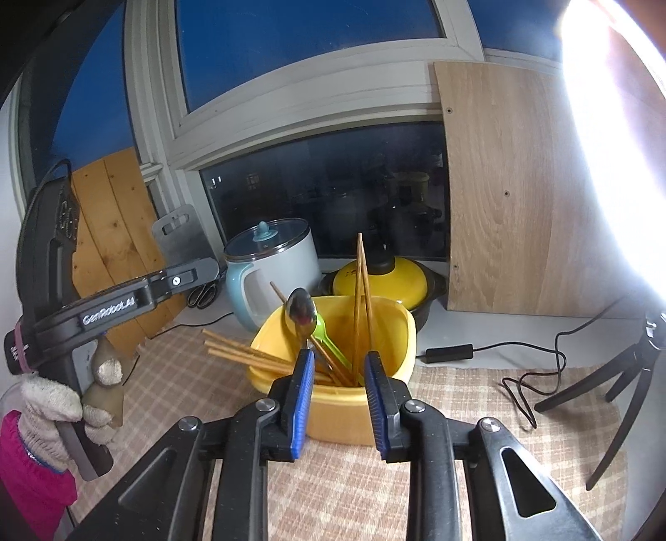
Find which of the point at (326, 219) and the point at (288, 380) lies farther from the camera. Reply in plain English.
the point at (326, 219)
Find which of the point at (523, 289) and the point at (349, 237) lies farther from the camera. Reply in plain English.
the point at (349, 237)
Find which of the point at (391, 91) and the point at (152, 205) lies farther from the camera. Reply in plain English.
the point at (152, 205)
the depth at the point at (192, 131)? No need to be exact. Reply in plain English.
The camera is 45 cm from the point at (192, 131).
